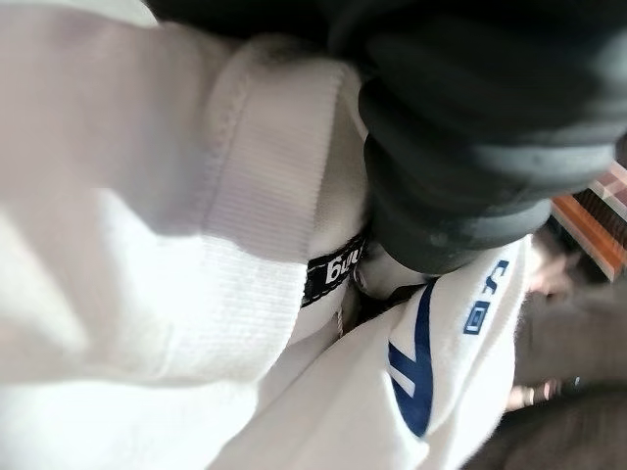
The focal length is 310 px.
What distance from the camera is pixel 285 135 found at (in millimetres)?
64

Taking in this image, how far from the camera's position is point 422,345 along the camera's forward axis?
0.081 m

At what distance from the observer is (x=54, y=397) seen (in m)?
0.062

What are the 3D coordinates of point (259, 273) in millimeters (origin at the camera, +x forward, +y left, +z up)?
(64, 14, -3)

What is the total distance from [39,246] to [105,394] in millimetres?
32

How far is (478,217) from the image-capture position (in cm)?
6.4

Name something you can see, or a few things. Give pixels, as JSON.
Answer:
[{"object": "white garment", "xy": [175, 245]}]

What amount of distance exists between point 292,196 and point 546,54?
1.77 inches

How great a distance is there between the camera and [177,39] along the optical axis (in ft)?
0.204

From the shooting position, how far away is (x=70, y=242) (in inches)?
2.26

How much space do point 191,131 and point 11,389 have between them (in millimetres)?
59

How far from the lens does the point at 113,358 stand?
0.197ft

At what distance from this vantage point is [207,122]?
6.4 cm

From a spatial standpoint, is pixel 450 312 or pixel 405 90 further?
pixel 450 312

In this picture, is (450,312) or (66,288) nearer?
(66,288)

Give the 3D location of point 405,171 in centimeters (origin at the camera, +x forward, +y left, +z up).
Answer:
(6.4, -1.6, 1.8)
